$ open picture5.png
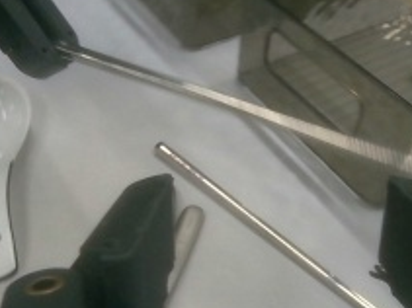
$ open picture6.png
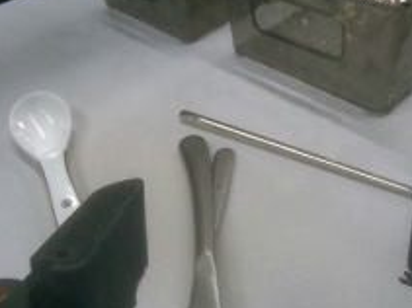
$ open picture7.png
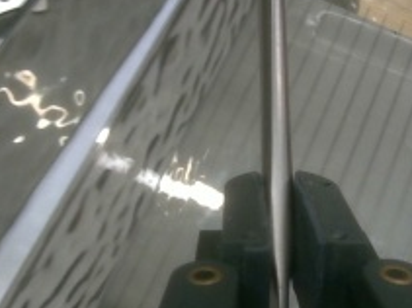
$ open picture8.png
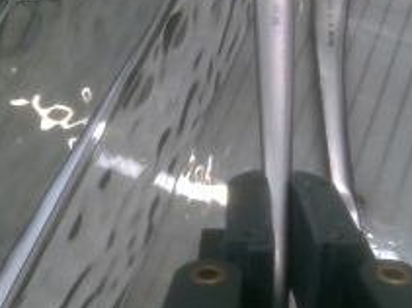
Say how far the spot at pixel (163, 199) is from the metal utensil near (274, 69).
4.0 inches

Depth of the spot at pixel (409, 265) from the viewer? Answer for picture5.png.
3.2 inches

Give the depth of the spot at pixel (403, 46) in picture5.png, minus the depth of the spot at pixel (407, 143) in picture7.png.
6.4 inches

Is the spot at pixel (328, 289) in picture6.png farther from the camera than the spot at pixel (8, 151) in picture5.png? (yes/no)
No

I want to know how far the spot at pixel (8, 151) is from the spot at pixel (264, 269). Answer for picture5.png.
6.5 inches

